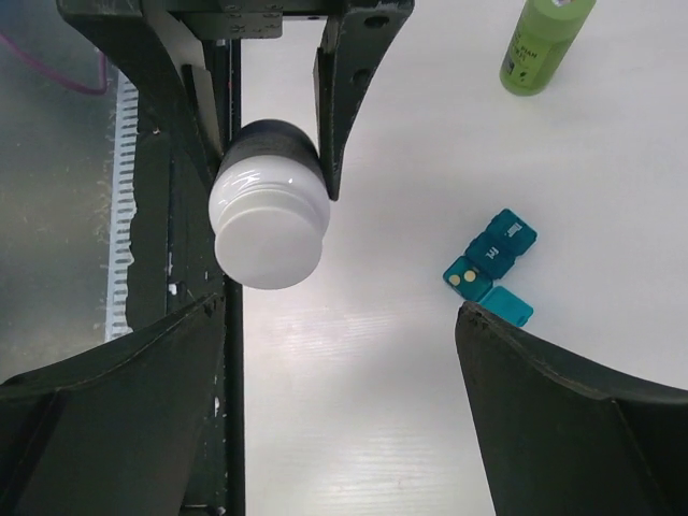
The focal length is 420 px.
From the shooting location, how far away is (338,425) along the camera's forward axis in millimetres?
384

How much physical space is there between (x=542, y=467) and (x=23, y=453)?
9.0 centimetres

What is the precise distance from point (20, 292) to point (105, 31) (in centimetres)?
44.1

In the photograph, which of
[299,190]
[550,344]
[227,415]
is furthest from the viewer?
[227,415]

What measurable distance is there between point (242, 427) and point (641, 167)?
448 millimetres

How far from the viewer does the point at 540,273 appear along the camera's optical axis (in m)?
0.39

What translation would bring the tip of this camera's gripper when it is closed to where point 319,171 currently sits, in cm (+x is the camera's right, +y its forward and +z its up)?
(-0.9, 3.6, 5.6)

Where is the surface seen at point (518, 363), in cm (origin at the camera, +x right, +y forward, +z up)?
(3.9, 9.5, -2.4)

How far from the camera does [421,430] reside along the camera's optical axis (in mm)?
374

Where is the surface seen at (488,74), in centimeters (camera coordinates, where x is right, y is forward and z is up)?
(14.6, 42.7, 18.7)

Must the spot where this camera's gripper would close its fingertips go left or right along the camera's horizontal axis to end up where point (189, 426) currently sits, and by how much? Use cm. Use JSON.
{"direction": "left", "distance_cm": 4.2}

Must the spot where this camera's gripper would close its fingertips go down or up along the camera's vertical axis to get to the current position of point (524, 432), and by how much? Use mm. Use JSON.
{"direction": "down", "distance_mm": 21}

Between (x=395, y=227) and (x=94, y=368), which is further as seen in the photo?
(x=395, y=227)

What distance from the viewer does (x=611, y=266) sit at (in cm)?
37.8

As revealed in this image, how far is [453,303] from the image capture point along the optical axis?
0.39 metres

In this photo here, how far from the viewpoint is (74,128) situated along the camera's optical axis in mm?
475

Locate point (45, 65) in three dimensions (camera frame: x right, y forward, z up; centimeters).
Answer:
(-35.8, 49.7, 23.0)

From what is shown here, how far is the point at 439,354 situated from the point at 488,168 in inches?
7.28

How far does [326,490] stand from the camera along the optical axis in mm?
375

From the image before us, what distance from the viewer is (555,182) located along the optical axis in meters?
0.40

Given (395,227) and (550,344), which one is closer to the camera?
(550,344)

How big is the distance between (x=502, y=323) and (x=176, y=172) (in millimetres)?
412

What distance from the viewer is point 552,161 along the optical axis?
1.320 ft

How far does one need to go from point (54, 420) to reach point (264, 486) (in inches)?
14.51

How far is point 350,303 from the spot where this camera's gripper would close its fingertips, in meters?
0.26

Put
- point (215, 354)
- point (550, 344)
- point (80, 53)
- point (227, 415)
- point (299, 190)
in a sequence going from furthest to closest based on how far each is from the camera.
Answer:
point (80, 53)
point (227, 415)
point (299, 190)
point (215, 354)
point (550, 344)

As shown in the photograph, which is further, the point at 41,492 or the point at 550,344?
the point at 550,344
